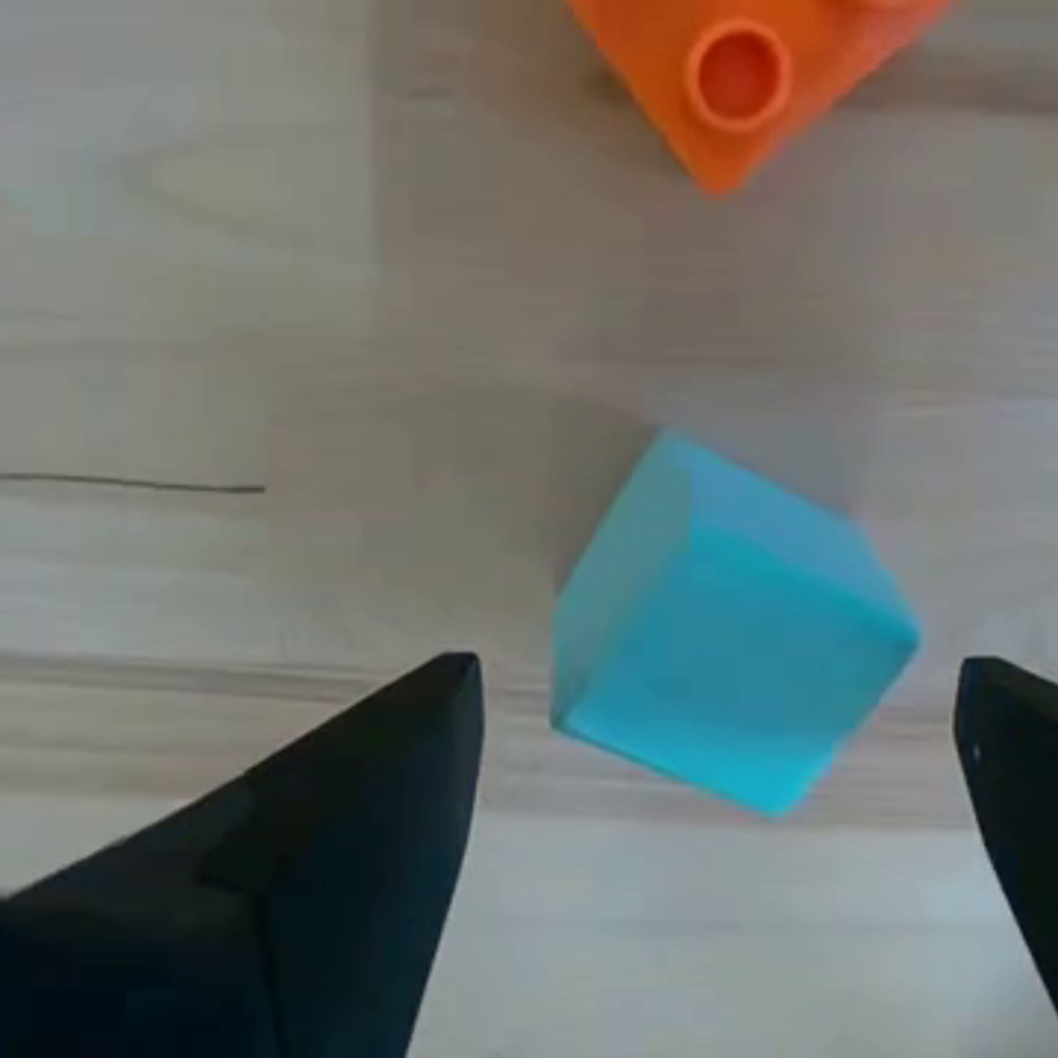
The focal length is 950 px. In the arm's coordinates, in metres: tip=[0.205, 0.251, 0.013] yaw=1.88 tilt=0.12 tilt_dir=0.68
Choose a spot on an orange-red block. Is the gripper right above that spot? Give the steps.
Orange-red block: pixel (750, 69)
Going straight down, the gripper lands at: (731, 681)
Offset right in the picture ≈ 0.000 m
Offset up in the picture ≈ 0.064 m
Picture right, in the arm's axes = (cos(yaw), sin(yaw)) = (cos(1.88), sin(1.88)) = (-0.304, 0.953)
Picture up, in the arm's axes = (-sin(yaw), cos(yaw)) = (-0.953, -0.304)
Move = offset right × picture right + offset up × picture up = 0.000 × (-0.304, 0.953) + 0.064 × (-0.953, -0.304) = (-0.061, -0.019) m
Target = tip + move = (0.205, 0.251) + (-0.061, -0.019) = (0.144, 0.232) m
Distance to move = √((-0.061)² + (-0.019)²) = 0.064 m
Lined up (within 0.02 m)? 0.064 ≥ 0.02, so no
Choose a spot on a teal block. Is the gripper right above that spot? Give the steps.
Teal block: pixel (730, 624)
Going straight down, the gripper lands at: (731, 681)
Offset right in the picture ≈ -0.001 m
Offset up in the picture ≈ 0.013 m
Picture right, in the arm's axes = (cos(yaw), sin(yaw)) = (cos(1.88), sin(1.88)) = (-0.304, 0.953)
Picture up, in the arm's axes = (-sin(yaw), cos(yaw)) = (-0.953, -0.304)
Move = offset right × picture right + offset up × picture up = -0.001 × (-0.304, 0.953) + 0.013 × (-0.953, -0.304) = (-0.012, -0.005) m
Target = tip + move = (0.205, 0.251) + (-0.012, -0.005) = (0.193, 0.246) m
Distance to move = √((-0.012)² + (-0.005)²) = 0.013 m
Lined up (within 0.02 m)? 0.013 < 0.02, so yes
